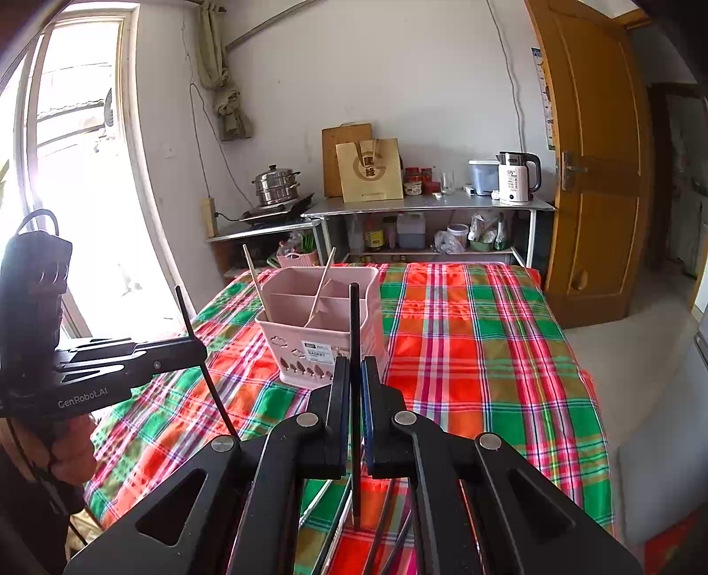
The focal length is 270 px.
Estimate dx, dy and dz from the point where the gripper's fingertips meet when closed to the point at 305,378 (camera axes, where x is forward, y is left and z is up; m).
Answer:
(0.235, 0.066, -0.077)

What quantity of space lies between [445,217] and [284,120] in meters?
1.203

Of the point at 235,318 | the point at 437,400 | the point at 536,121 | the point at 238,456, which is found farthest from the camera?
the point at 536,121

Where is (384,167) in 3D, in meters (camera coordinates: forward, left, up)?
(1.255, -0.162, 0.647)

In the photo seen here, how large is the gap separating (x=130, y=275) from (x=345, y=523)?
4.186m

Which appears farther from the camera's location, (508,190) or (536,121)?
(536,121)

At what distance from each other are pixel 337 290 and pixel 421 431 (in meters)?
0.309

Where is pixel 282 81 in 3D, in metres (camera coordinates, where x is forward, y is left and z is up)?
(1.309, 0.446, 1.395)

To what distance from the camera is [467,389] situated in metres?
0.314

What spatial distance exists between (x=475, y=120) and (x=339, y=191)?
3.092 feet

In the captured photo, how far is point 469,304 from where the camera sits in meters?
0.475

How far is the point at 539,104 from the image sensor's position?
3.301 ft

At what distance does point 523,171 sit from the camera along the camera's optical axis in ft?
2.990

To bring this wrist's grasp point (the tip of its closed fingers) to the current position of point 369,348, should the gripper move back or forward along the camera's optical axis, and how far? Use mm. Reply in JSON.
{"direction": "forward", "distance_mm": 194}

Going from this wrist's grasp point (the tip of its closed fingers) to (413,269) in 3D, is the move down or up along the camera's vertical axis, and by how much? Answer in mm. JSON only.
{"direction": "up", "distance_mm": 100}

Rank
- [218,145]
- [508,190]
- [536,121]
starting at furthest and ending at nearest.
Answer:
[218,145] → [536,121] → [508,190]

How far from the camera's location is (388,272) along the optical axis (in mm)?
625

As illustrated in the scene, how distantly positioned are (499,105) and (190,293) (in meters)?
2.108

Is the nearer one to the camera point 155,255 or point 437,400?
point 437,400

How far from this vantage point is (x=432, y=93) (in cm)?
118.5

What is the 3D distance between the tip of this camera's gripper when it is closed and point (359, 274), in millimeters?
235

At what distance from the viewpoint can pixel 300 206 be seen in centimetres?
146.0

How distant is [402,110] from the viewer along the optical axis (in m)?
1.289

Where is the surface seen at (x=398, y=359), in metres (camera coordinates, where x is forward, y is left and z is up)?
(0.387, -0.069, -0.092)

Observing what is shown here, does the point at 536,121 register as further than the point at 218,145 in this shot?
No

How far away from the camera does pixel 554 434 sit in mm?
216

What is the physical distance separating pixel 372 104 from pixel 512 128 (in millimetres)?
837
